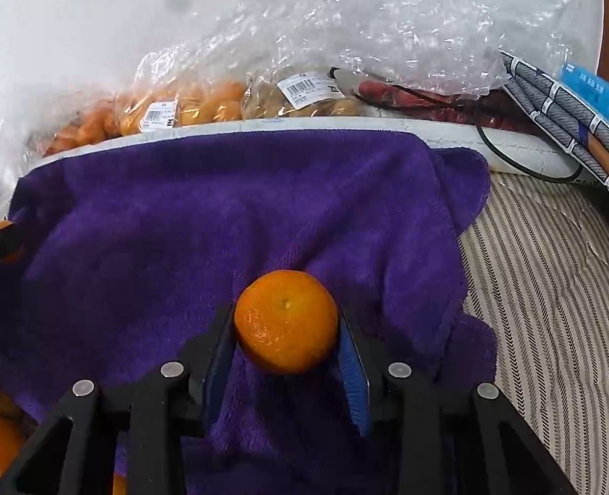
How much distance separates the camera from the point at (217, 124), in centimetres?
21.9

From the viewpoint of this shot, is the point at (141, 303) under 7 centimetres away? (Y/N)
N

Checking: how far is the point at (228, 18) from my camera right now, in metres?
0.260

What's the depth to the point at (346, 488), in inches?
3.5

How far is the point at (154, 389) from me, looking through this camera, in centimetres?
6.4

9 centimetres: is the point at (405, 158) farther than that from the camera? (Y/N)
Y

